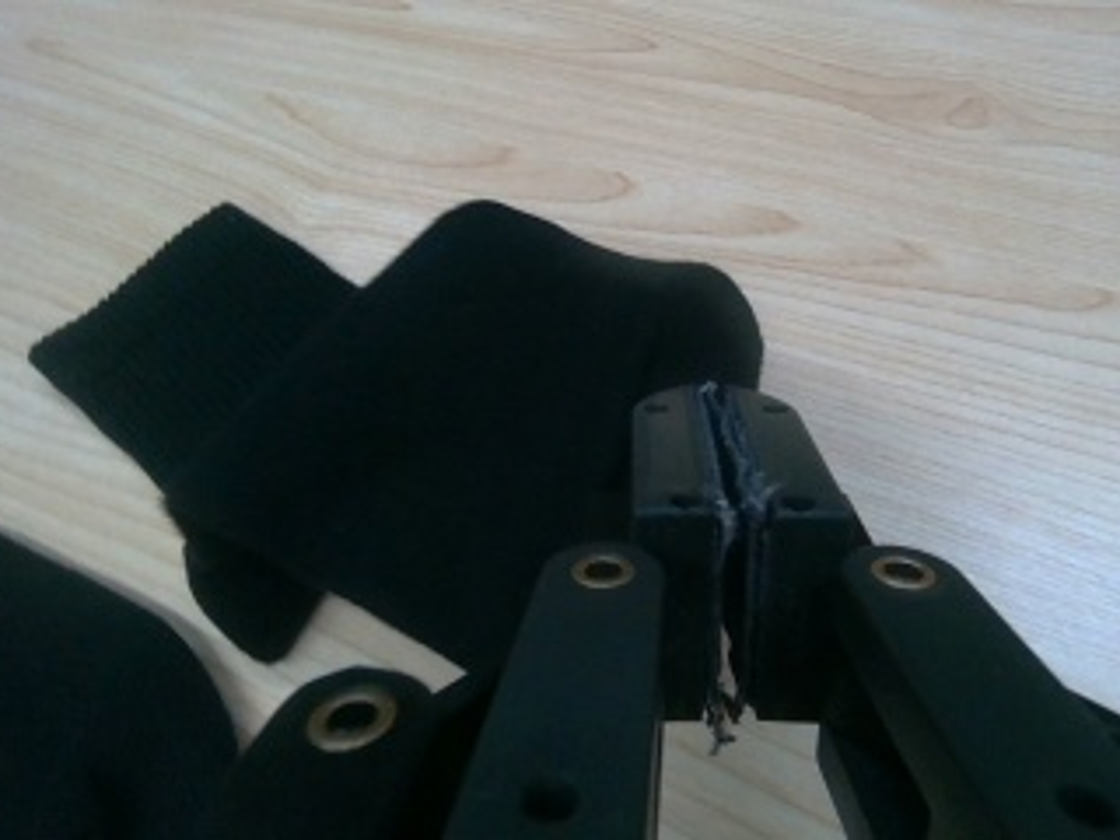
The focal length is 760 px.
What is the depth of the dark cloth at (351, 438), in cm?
18.8
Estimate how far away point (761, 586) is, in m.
0.08
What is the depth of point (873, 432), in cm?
18.3
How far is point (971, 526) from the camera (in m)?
0.17
